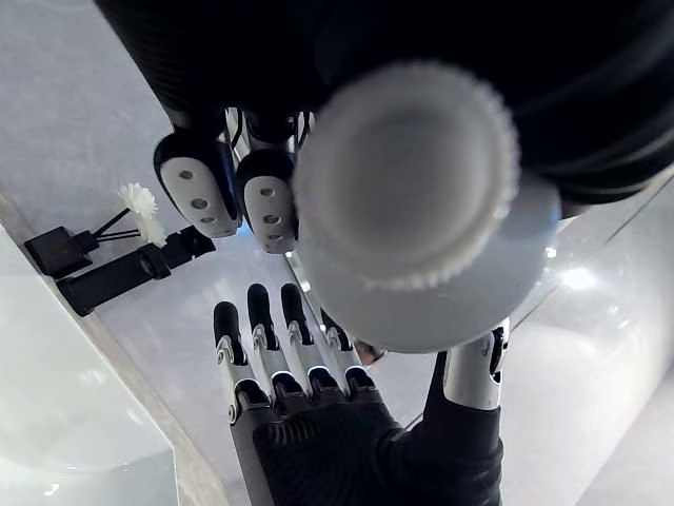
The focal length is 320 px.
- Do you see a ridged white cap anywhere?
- yes
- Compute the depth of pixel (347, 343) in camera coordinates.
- Close to 7.5 inches.
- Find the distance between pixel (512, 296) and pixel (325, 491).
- It comes to 3.3 inches.
